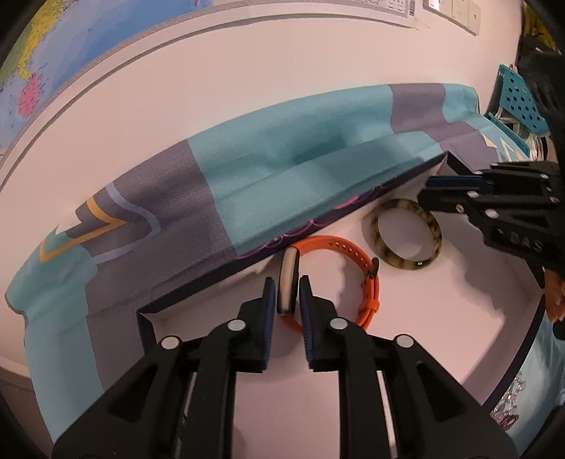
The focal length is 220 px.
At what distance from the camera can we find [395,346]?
61 millimetres

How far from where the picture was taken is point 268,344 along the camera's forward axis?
74mm

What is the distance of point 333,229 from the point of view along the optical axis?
0.150 m

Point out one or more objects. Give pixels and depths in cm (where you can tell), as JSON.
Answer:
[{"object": "watch", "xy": [369, 282], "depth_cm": 12.1}, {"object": "bangle", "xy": [405, 263]}, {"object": "tray", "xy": [441, 317], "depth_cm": 11.5}]

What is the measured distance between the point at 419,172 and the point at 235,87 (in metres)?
0.180

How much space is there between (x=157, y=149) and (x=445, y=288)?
0.271 meters

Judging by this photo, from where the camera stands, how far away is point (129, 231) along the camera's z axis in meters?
0.187

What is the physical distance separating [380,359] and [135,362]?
0.537ft

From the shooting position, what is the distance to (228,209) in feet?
0.574

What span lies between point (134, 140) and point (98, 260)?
139mm

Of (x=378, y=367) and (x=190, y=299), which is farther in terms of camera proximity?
(x=190, y=299)

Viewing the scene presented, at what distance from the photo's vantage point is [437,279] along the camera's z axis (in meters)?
0.131

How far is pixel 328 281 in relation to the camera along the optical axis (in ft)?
0.456

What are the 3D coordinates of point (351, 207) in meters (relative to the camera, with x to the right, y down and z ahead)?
(0.045, -0.014, 0.141)

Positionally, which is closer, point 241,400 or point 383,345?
point 383,345

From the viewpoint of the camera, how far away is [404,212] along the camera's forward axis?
16.3 cm

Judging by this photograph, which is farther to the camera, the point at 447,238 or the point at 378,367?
the point at 447,238

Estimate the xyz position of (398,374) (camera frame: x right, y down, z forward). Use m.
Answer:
(0.038, 0.049, 0.053)
